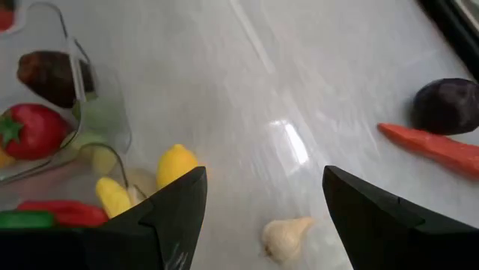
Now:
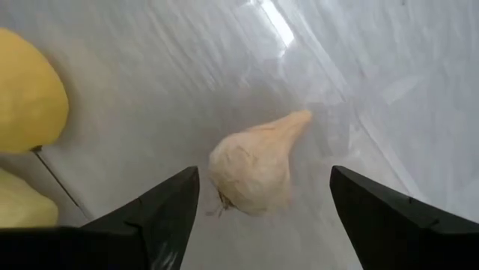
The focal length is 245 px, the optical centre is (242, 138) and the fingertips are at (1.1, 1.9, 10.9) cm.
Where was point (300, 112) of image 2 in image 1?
[308, 218]
